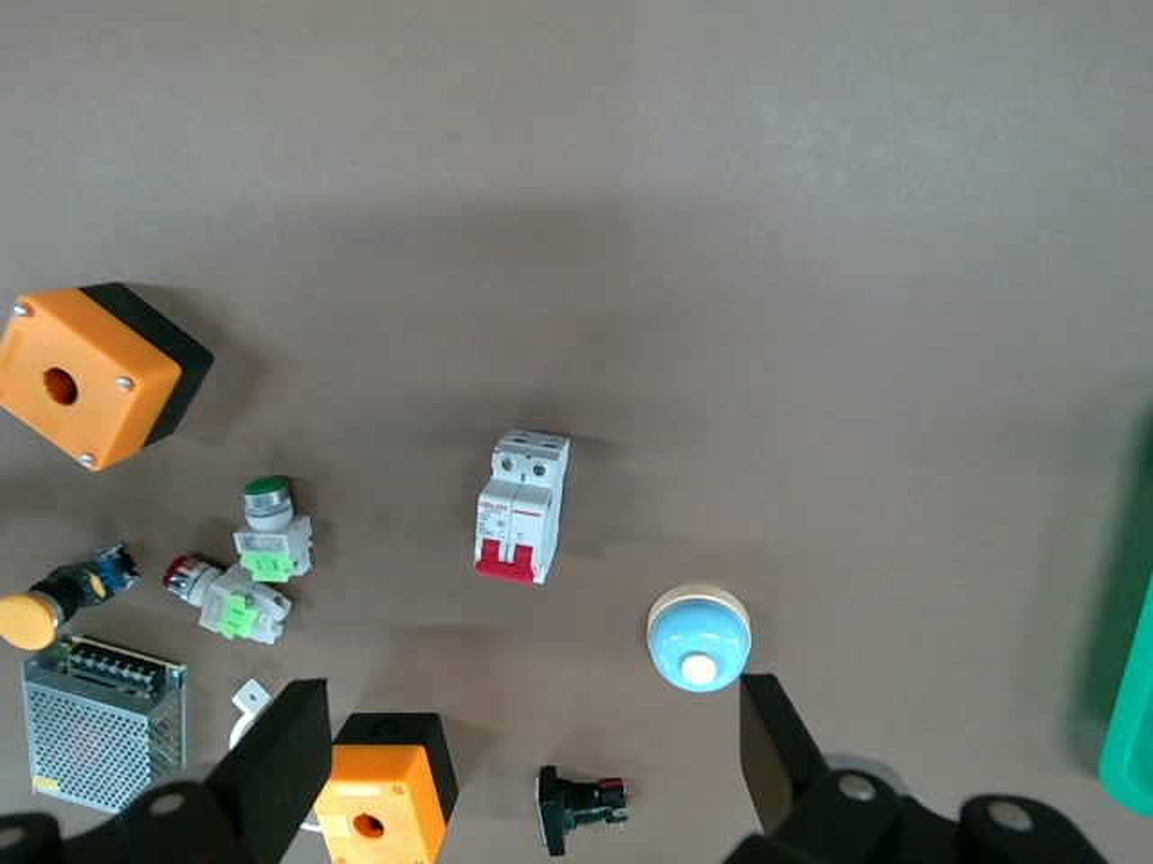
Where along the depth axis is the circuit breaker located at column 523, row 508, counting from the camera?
about 36.2 cm
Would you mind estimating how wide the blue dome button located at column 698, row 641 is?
about 6.2 cm
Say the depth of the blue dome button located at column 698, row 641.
about 40.6 cm
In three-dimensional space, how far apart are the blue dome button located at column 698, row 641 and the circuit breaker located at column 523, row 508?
about 13.6 cm
